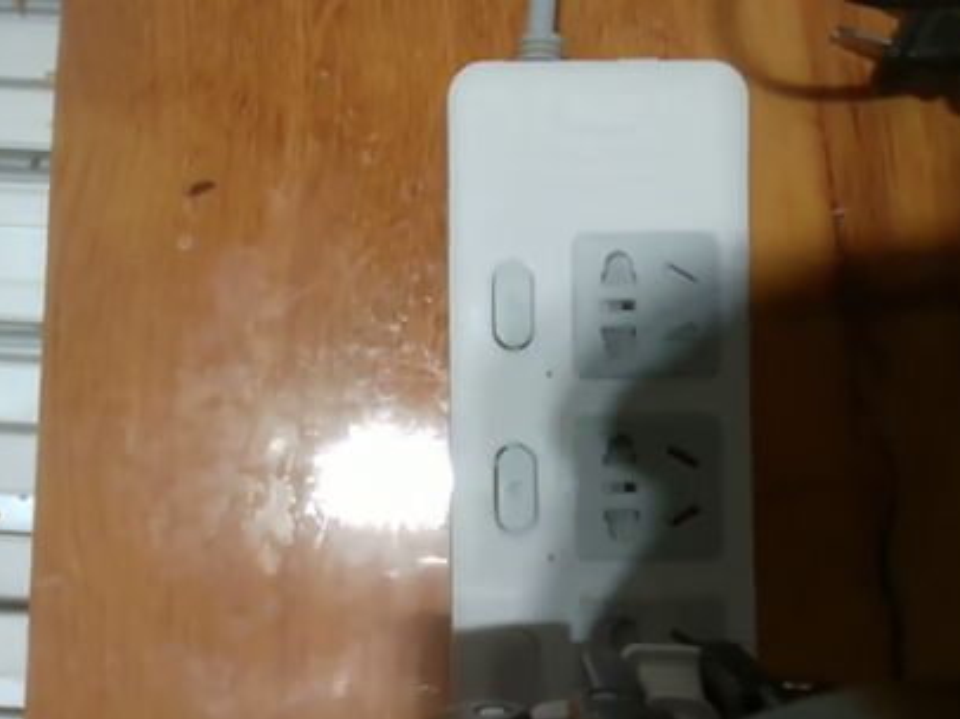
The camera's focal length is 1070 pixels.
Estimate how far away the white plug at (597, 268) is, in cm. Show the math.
Physical span ≈ 13.0 cm
Edges: (595, 62), (603, 627)
Span in the image = √((603 − 595)² + (627 − 62)²) = 565 px
Depth = focal length × physical span ÷ span in the image = 1070 × 13.0 ÷ 565 = 24.6 cm
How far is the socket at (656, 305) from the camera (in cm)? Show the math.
Physical span ≈ 3.4 cm
Edges: (573, 305), (720, 305)
Span in the image = 720 − 573 = 147 px
Depth = focal length × physical span ÷ span in the image = 1070 × 3.4 ÷ 147 = 24.7 cm
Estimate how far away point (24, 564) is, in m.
0.278
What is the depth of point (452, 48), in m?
0.279
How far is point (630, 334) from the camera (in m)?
0.247
